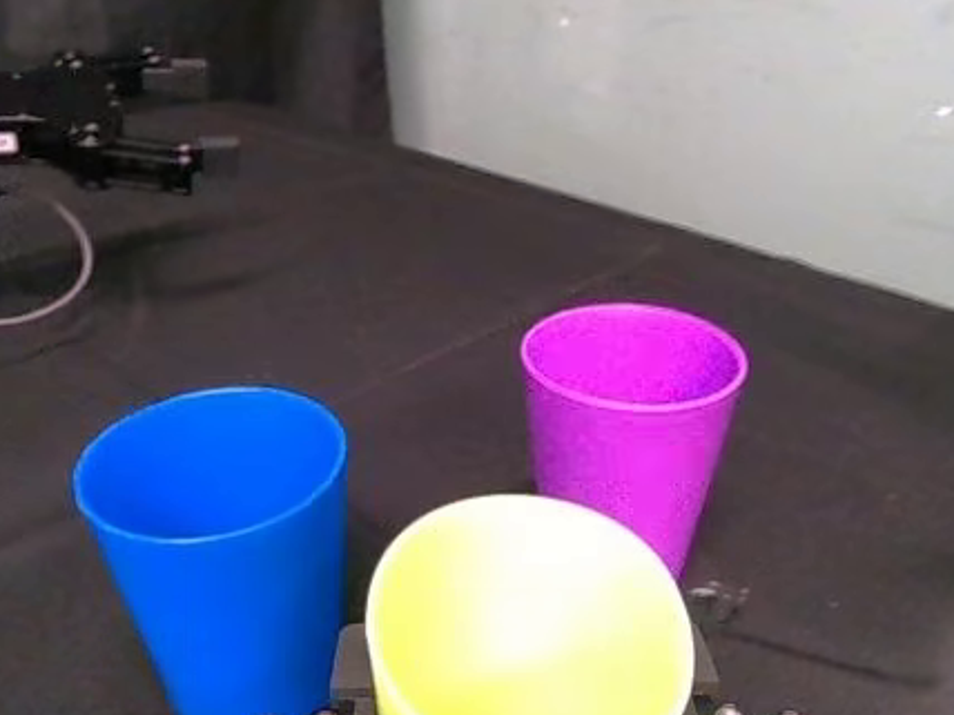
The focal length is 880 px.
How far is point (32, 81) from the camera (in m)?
0.417
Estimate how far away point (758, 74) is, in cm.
76.8
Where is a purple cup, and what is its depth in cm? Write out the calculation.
Position in the image: (631, 419)
Endpoints: (526, 394), (719, 456)
Size in pixels = sqrt((719 - 526)^2 + (456 - 394)^2) = 203 px
True size: about 5.7 cm
Distance from the camera = focal length * true size / size in pixels = 880 * 5.7 / 203 = 24.7 cm
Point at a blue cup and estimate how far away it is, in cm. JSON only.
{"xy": [215, 553], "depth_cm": 18.1}
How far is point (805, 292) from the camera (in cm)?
47.9
